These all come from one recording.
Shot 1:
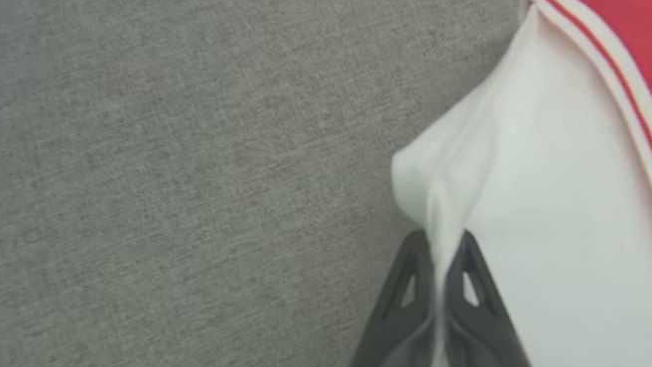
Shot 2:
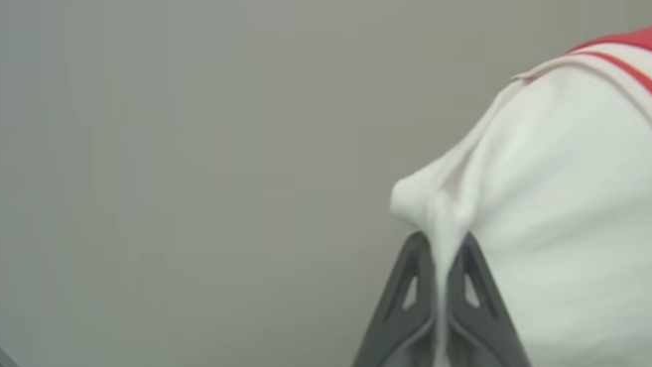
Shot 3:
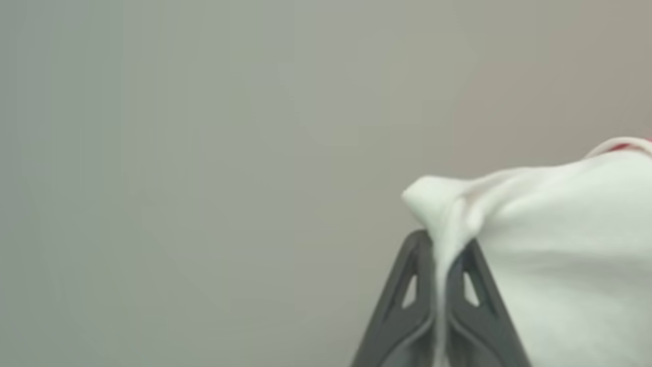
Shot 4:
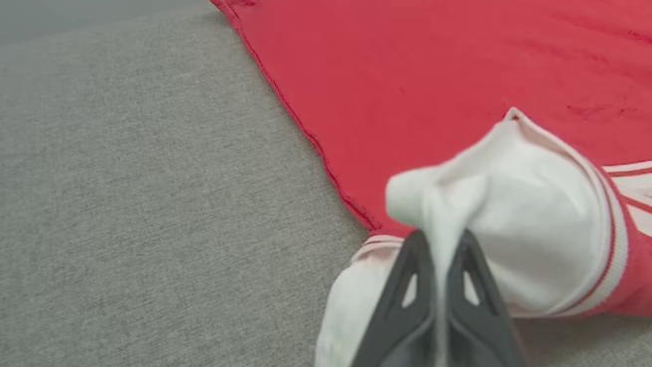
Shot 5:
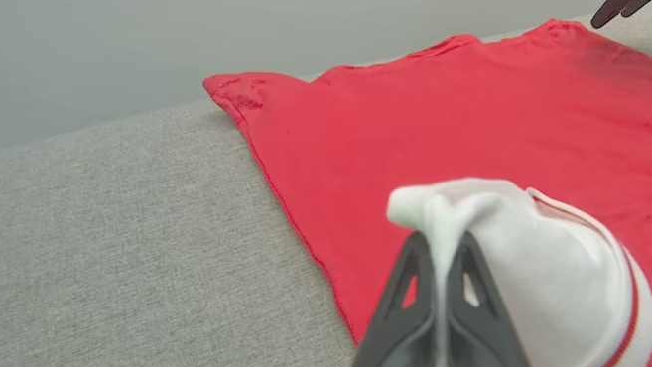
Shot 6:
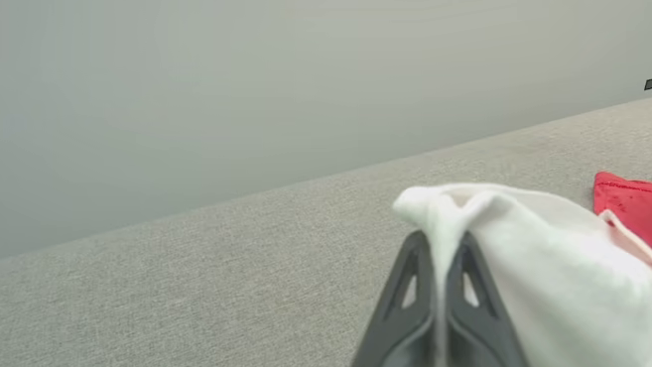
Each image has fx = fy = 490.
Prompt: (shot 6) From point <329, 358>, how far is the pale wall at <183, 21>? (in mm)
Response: 440 millimeters.

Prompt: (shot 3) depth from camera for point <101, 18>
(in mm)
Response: 282 millimeters.

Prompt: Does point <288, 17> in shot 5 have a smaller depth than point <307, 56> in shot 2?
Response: No.

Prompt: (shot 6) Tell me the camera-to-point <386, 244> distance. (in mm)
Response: 338 millimeters.

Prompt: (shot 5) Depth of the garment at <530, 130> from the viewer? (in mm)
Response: 299 millimeters.

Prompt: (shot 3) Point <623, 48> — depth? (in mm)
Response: 273 millimeters.

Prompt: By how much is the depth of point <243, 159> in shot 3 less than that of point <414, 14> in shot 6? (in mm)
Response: 331 millimeters.

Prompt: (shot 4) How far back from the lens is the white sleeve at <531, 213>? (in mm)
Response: 107 millimeters.

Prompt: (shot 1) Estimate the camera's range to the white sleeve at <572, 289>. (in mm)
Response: 119 millimeters.

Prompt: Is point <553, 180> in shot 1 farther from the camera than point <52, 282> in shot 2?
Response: No.

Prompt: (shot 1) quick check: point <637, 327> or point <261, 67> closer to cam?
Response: Point <637, 327>.

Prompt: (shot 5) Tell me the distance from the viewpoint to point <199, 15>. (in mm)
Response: 590 millimeters.

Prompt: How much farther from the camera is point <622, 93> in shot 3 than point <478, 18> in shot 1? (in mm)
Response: 110 millimeters.

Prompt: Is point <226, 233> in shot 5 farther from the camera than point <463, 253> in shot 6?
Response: Yes.

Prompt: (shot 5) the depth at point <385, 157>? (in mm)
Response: 295 millimeters.

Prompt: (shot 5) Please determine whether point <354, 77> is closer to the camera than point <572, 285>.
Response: No.

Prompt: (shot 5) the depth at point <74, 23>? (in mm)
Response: 565 millimeters.

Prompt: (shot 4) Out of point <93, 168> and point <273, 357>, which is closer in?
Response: Point <273, 357>.

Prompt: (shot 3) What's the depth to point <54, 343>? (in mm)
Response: 344 millimeters.

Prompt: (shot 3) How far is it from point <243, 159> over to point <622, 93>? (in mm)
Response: 239 millimeters.

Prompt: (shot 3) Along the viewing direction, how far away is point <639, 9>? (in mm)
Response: 266 millimeters.

